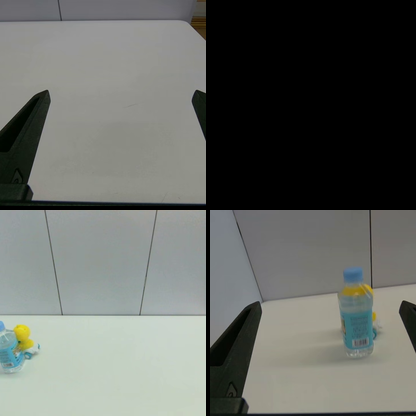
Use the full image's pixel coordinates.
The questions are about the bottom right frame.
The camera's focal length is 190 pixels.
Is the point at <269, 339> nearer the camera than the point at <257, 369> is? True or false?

False.

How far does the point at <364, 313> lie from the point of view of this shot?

Approximately 324mm.

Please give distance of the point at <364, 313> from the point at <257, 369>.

Approximately 254mm.

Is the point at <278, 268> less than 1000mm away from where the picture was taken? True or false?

True.

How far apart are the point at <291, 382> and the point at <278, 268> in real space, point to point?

Approximately 423mm.

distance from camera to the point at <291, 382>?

Approximately 353mm.

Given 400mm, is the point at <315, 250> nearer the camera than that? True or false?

False.

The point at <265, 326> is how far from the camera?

Approximately 557mm.

